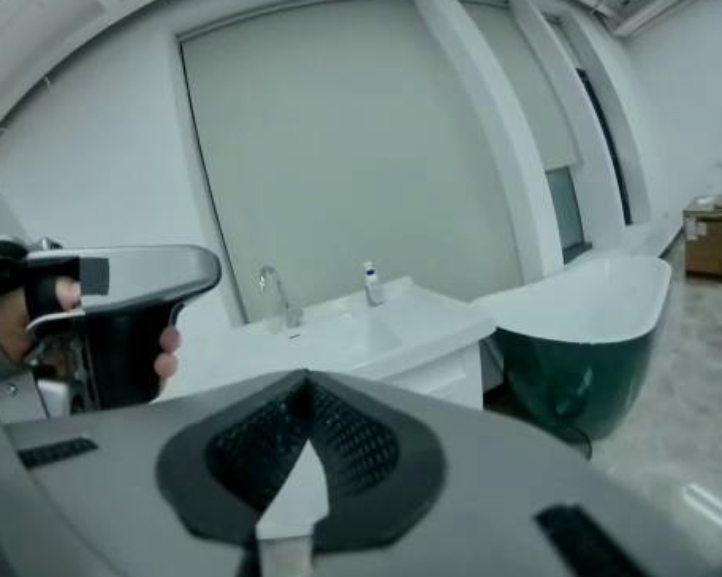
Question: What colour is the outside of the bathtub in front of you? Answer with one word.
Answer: Green

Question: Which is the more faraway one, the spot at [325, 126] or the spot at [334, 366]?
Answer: the spot at [325, 126]

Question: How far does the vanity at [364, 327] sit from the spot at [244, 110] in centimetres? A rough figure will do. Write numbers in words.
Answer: one hundred eight centimetres

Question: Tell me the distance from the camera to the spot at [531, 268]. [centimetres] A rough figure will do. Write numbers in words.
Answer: one hundred nineteen centimetres

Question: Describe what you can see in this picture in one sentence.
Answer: A bright room with white walls has a white sink counter with a curved metal faucet next to a freestanding bathtub, while a hand holds a gripper-like device at the left.

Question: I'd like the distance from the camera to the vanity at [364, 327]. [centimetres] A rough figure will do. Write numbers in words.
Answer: seventy-four centimetres

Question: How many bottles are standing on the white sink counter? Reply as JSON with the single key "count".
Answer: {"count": 1}

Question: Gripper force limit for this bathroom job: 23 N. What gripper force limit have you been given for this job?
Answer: 23 N

